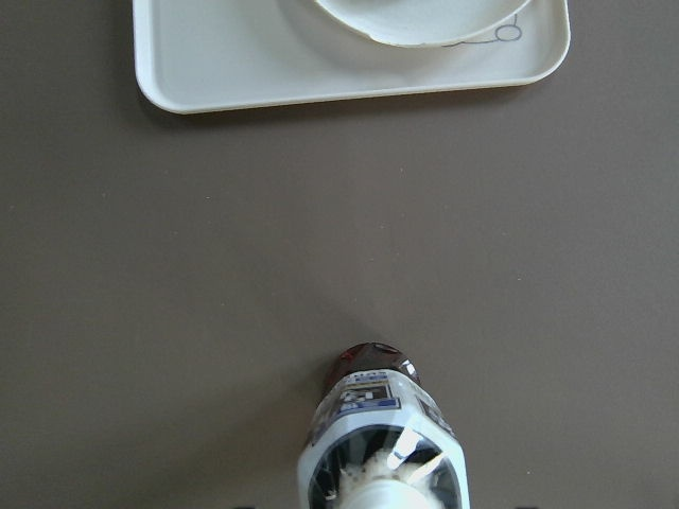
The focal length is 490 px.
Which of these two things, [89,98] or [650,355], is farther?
[89,98]

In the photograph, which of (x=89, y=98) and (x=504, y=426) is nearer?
(x=504, y=426)

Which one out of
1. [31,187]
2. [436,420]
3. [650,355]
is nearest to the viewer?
[436,420]

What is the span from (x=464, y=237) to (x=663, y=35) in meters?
0.20

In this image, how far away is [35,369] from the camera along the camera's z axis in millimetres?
352

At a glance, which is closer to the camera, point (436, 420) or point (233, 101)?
point (436, 420)

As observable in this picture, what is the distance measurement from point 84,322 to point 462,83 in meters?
0.32

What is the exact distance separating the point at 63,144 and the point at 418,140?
26.1 centimetres

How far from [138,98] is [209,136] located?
0.06m

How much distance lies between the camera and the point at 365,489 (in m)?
0.16

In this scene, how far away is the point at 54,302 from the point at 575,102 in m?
0.40

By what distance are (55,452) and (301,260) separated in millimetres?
222

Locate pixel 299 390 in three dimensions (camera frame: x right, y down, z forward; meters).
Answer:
(-0.029, 0.097, 0.344)

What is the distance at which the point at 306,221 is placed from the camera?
0.35 metres

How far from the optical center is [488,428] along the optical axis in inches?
13.27

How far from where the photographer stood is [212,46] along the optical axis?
0.36 metres

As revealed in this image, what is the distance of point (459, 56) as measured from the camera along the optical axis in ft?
1.15

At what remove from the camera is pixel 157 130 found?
359mm

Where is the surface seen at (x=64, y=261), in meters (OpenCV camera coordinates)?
(-0.201, 0.006, 0.356)

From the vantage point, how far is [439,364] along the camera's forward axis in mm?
341

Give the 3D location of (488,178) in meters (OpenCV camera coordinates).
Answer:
(0.104, -0.053, 0.347)

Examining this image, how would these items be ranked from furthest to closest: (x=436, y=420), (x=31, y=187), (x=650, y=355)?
(x=31, y=187) → (x=650, y=355) → (x=436, y=420)

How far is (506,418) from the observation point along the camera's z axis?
0.34 metres
